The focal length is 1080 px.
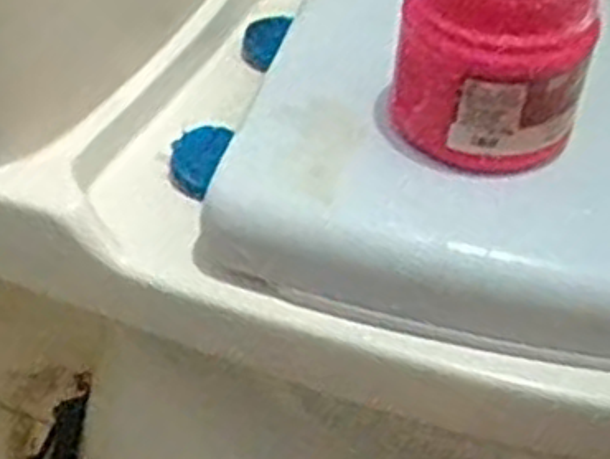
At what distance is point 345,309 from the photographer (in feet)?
1.91

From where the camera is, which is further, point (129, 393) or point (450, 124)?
point (129, 393)

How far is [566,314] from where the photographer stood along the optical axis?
56.3 cm

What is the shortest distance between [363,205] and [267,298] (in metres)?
0.07

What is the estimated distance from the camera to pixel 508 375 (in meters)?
0.57

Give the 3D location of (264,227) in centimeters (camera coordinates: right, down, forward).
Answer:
(-2.2, -0.1, 58.2)

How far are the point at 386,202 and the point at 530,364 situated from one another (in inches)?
4.40

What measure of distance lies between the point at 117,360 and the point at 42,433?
0.17 m

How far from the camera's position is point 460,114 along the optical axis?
567 millimetres

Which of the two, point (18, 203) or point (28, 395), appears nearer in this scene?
point (18, 203)

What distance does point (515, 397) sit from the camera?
0.57 m

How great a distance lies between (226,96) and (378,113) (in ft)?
0.55

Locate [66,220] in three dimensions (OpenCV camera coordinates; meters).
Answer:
(-0.135, -0.005, 0.605)

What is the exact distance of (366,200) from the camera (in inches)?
22.66

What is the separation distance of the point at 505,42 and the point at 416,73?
0.06 m

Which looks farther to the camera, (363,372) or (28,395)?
(28,395)

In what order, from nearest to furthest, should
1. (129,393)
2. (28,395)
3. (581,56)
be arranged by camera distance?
(581,56), (129,393), (28,395)

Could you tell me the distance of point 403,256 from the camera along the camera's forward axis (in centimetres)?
57.4

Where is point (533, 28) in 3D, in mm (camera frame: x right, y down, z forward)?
(109, -96, 536)

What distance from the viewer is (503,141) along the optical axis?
22.85 inches

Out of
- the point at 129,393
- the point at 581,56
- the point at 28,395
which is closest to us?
the point at 581,56

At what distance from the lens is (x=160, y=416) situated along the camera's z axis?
2.997 ft

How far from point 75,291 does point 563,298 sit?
27.5cm
